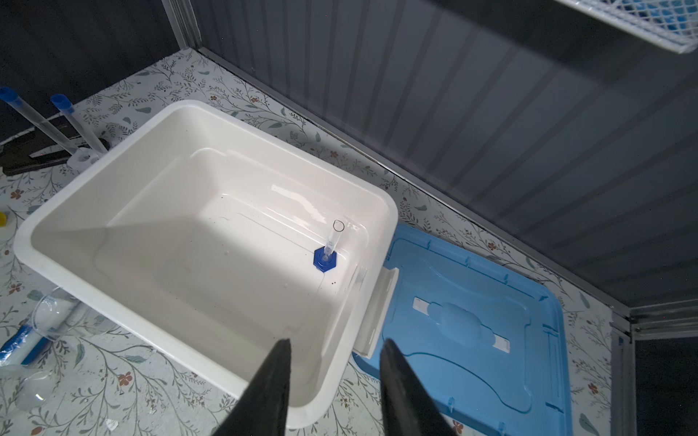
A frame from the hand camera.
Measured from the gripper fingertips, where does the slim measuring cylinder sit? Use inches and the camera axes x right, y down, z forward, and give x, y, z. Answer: (-0.4, -0.3, 10.5)
